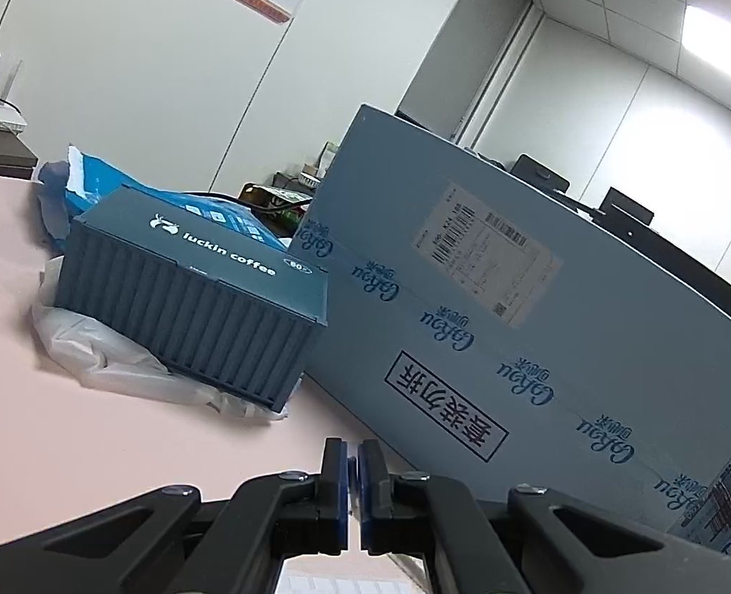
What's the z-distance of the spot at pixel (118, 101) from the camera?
about 170.5 centimeters
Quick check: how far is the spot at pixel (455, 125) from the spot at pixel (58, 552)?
about 420.8 centimeters
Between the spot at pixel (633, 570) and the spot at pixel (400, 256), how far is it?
about 45.8 centimeters
